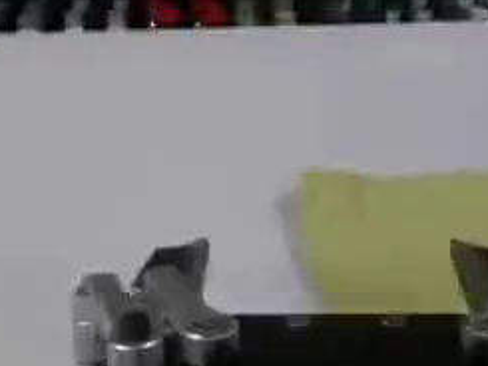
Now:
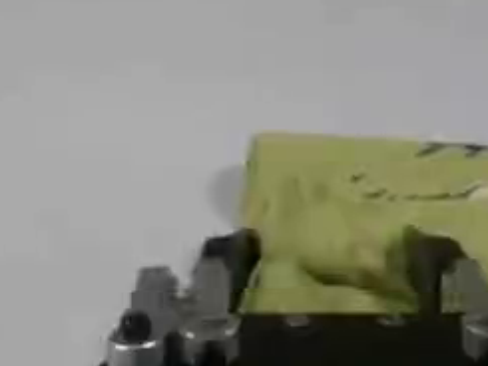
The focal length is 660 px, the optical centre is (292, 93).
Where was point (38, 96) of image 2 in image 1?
[159, 230]
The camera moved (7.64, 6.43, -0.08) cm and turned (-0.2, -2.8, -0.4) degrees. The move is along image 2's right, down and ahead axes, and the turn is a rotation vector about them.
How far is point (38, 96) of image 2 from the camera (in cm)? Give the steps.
Match in image 1: (159, 230)
Lens distortion: small
Corrected for the turn = (159, 230) rotated by (0.2, 2.8, 0.4) degrees = (191, 226)
Disparity in x = 191 - 38 = 153 px
Pixels from centre = 191 - 292 = -101 px
Depth = (focal length * move right - pixels from centre * move ahead) / disparity = (660 * 7.64 - (-101) * (-0.08)) / 153 = (5042.4 - 8.08) / 153 = 5034.32 / 153 = 32.9 cm
